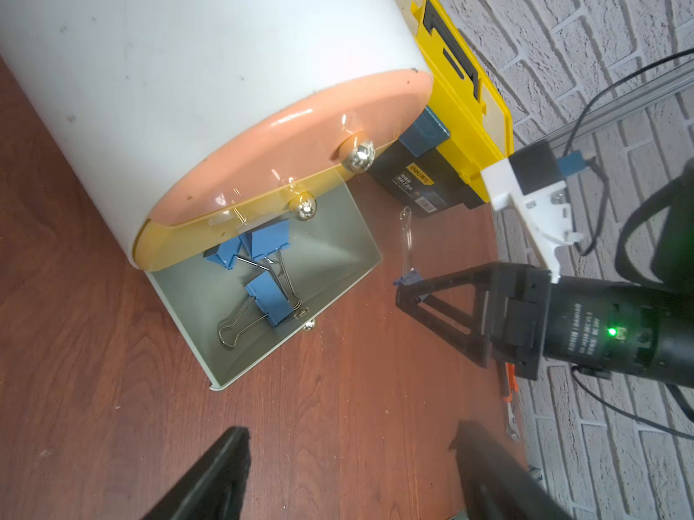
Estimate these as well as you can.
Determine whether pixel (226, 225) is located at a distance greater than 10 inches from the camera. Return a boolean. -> False
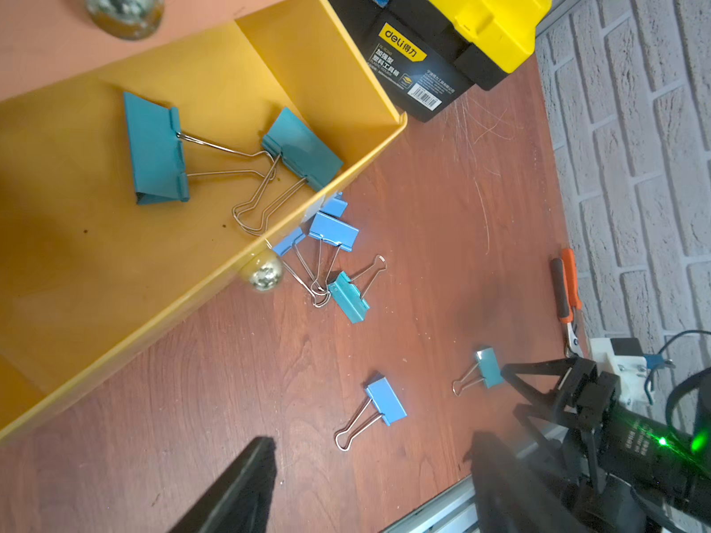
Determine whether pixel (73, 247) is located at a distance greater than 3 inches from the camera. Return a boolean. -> True
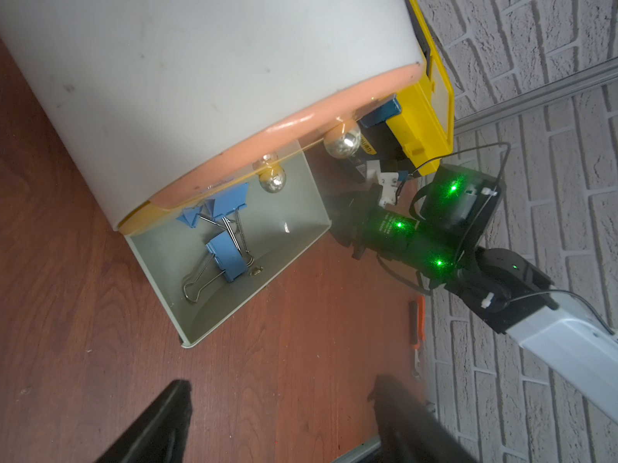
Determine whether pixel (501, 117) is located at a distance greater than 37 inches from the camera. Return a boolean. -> False
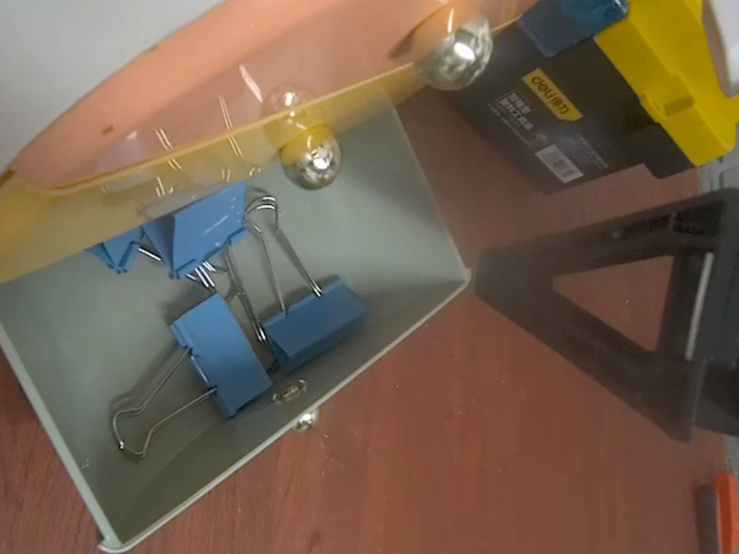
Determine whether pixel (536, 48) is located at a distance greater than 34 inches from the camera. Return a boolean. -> False
